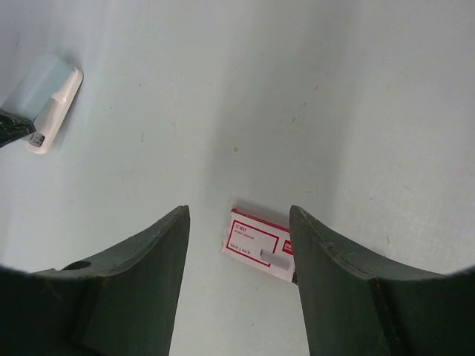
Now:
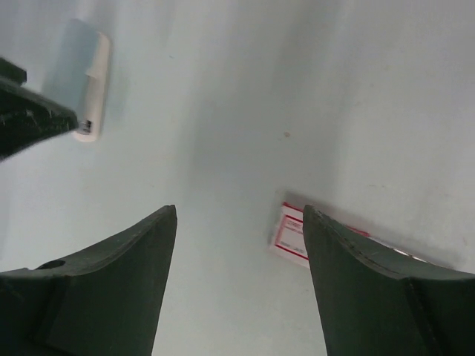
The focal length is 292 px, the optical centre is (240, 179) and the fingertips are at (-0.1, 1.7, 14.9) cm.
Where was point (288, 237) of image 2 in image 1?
[236, 240]
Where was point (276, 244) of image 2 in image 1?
[227, 246]
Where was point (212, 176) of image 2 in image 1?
[173, 187]
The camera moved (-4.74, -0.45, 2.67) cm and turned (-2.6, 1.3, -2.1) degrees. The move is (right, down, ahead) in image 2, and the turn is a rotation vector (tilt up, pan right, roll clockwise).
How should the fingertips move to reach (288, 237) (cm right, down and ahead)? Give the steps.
Same point in image 1: (236, 240)
Lens distortion: small
With the camera's turn undone = (236, 240) rotated by (2.6, -1.3, 2.1) degrees = (227, 226)
Parallax in x = 227 - 288 = -61 px
Pixels from centre = 227 - 240 = -13 px
Depth = (focal length × move right - pixels from centre × move ahead) / parallax = (292 × (-4.74) - (-13) × 2.67) / (-61) = (-1384.08 - (-34.71)) / (-61) = -1349.37 / (-61) = 22.1 cm
Right of the camera = (x - centre x) × depth / focal length = (288 - 240) × 22.1 / 292 = 3.6 cm
Down from the camera = (y - centre y) × depth / focal length = (237 - 179) × 22.1 / 292 = 4.4 cm
Offset = (right, down, depth) - fingertips = (3.6, 4.4, 22.1) - (-0.1, 1.7, 14.9) = (3.7, 2.7, 7.2) cm
Between the fingers? no
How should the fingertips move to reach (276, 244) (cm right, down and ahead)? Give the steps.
Same point in image 1: (227, 246)
Lens distortion: small
With the camera's turn undone = (227, 246) rotated by (2.6, -1.3, 2.1) degrees = (218, 232)
Parallax in x = 218 - 276 = -58 px
Pixels from centre = 218 - 240 = -22 px
Depth = (focal length × move right - pixels from centre × move ahead) / parallax = (292 × (-4.74) - (-22) × 2.67) / (-58) = (-1384.08 - (-58.74)) / (-58) = -1325.34 / (-58) = 22.9 cm
Right of the camera = (x - centre x) × depth / focal length = (276 - 240) × 22.9 / 292 = 2.8 cm
Down from the camera = (y - centre y) × depth / focal length = (244 - 179) × 22.9 / 292 = 5.1 cm
Offset = (right, down, depth) - fingertips = (2.8, 5.1, 22.9) - (-0.1, 1.7, 14.9) = (2.9, 3.4, 8.0) cm
Between the fingers? no
